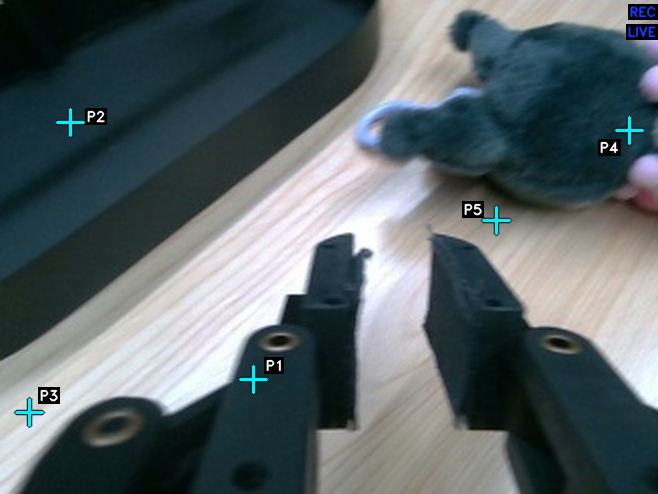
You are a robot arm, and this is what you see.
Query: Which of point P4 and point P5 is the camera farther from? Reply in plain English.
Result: Point P5.
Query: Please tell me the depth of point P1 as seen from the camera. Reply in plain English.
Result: Depth: 63 millimetres.
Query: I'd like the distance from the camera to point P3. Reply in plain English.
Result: Estimated at 141 millimetres.
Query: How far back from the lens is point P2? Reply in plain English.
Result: Roughly 213 millimetres.
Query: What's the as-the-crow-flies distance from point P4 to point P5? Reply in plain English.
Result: Approximately 51 millimetres.
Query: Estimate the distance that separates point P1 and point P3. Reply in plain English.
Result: Just about 118 millimetres.
